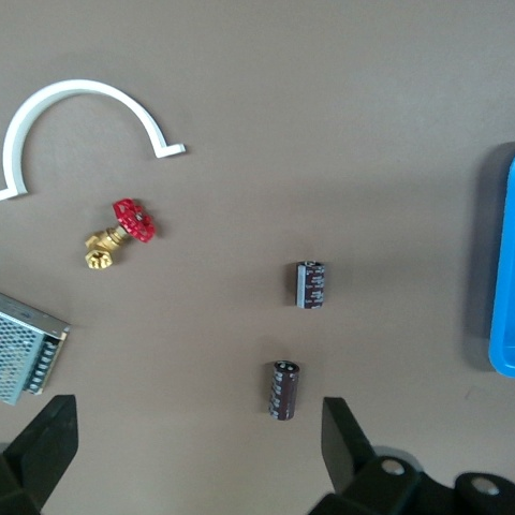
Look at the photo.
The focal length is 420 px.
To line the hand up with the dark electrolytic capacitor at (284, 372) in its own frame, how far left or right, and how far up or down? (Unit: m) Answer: 0.076 m right, 0.088 m down
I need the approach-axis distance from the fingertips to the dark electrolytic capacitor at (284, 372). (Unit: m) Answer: around 0.295 m
